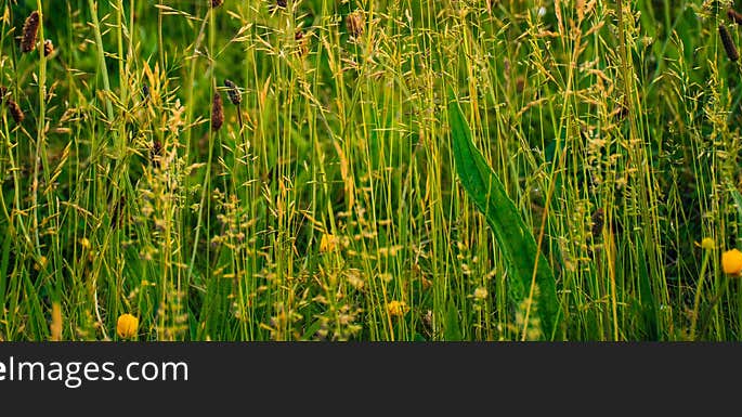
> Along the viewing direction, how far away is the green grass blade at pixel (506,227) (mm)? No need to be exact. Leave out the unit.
499
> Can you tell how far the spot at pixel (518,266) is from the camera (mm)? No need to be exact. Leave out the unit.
496
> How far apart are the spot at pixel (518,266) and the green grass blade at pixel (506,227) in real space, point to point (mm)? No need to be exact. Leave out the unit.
18
